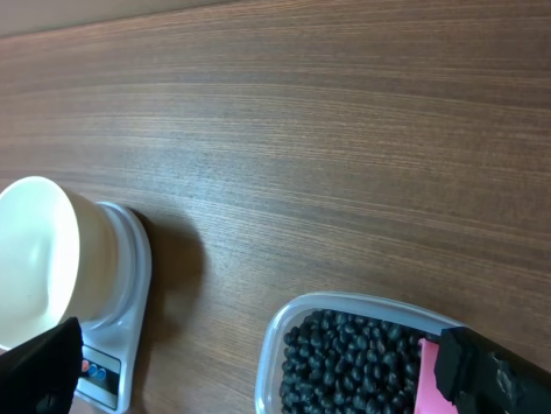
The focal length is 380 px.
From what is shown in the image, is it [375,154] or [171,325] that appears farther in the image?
[171,325]

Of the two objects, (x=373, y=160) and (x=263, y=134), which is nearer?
(x=373, y=160)

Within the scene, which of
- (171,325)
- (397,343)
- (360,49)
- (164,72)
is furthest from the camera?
(164,72)

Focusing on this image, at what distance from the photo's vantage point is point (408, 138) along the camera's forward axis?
1.067 ft

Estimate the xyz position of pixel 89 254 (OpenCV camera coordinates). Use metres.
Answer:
(-0.168, 0.043, 0.335)

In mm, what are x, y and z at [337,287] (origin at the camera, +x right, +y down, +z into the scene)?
(54, 70, 330)

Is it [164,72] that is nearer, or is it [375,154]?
[375,154]

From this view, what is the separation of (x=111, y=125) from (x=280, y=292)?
313 millimetres

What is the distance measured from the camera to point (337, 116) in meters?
0.355

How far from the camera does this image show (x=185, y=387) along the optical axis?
377 mm

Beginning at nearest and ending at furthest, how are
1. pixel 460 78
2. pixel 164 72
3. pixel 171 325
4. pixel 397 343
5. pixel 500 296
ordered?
pixel 397 343, pixel 500 296, pixel 460 78, pixel 171 325, pixel 164 72

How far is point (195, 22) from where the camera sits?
44.8 cm

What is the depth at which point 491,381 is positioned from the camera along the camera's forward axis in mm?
78

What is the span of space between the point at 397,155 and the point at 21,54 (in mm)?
620

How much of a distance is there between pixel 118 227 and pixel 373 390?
0.286 meters

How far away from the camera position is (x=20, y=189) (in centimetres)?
38.3

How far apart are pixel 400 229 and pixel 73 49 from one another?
0.520 m

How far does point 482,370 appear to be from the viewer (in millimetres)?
80

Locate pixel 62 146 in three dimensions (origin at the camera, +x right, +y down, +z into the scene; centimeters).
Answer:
(-29.9, -8.5, 51.8)

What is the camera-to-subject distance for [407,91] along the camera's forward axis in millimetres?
331

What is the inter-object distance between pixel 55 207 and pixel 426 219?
1.231 ft

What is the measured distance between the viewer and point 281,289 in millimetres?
352

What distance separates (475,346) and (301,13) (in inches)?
15.06
